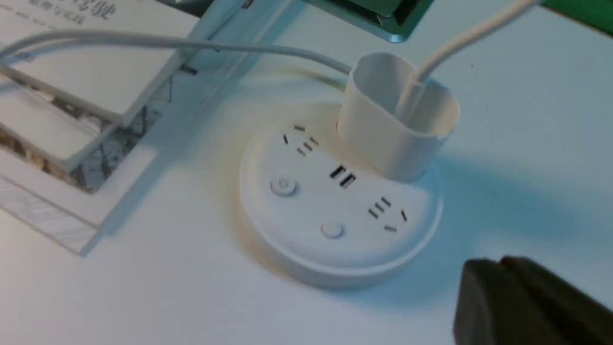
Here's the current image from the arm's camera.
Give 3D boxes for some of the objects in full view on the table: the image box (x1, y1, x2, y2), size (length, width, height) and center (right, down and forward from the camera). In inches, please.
1. white round power strip: [239, 106, 442, 288], [4.9, 4.2, 1.3], [0.6, 0.8, 14.2] in

